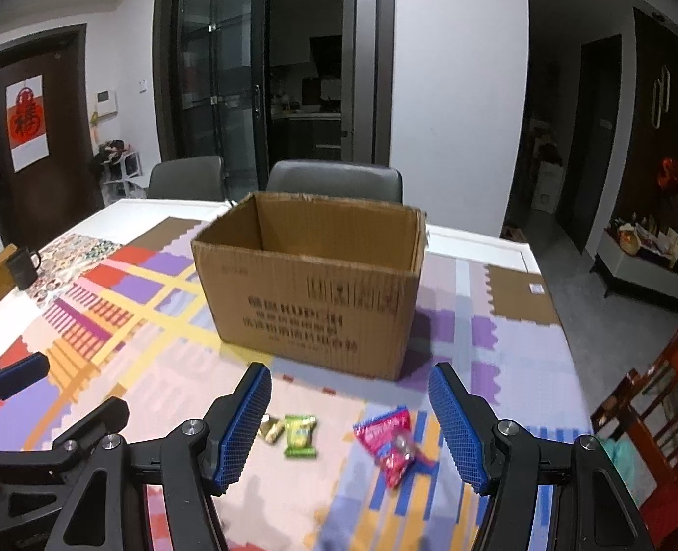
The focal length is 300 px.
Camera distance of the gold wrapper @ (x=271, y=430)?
26.6cm.
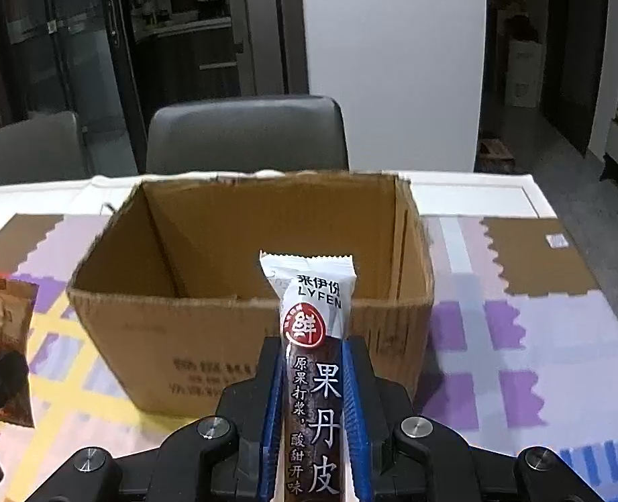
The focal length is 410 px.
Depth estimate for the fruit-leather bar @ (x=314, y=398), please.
10.2cm.
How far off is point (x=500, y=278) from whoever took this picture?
43.7cm.
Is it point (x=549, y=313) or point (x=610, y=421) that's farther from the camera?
Point (x=549, y=313).
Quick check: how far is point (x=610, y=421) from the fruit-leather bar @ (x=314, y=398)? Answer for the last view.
33.4cm.
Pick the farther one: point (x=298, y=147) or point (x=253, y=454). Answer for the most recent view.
Point (x=298, y=147).
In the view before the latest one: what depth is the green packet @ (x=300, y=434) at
25.8cm.
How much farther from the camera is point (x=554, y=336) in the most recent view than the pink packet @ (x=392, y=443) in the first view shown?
12.2cm.
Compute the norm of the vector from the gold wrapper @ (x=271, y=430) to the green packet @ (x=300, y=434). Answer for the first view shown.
3.2cm.
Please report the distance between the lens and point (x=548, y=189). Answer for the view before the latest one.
268.5cm.
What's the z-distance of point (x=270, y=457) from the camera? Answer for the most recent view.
7.3cm.
